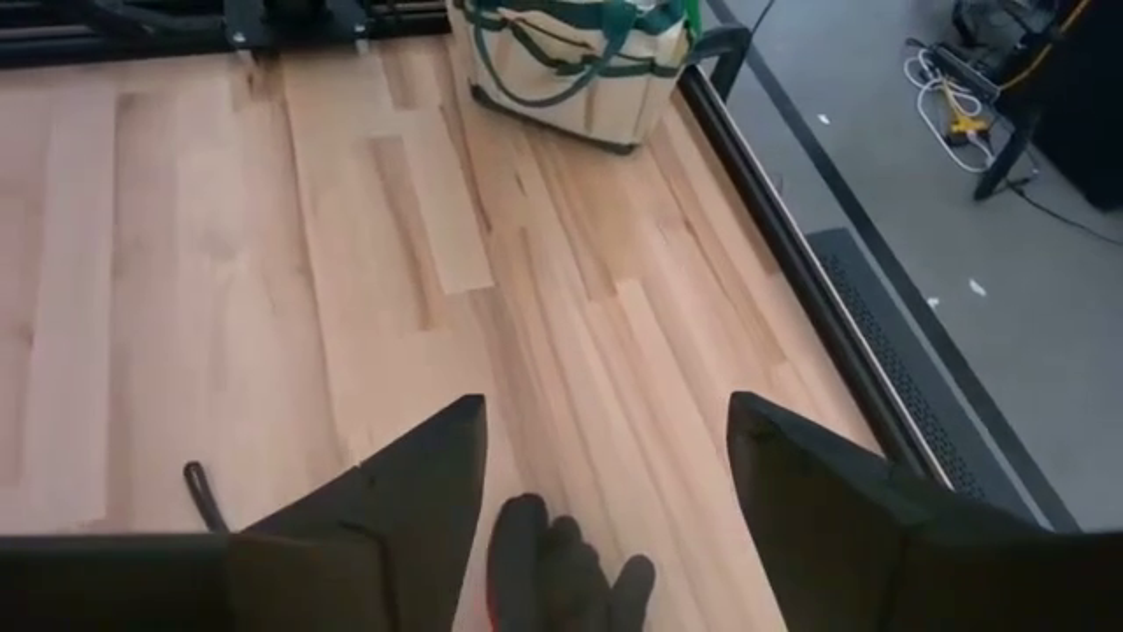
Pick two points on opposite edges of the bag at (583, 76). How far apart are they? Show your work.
Actual size ≈ 19.1 cm
Edges: (469, 76), (678, 76)
Apparent size = 678 − 469 = 209 px
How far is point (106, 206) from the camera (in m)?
0.44
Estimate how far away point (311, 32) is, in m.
0.53
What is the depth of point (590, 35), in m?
0.43
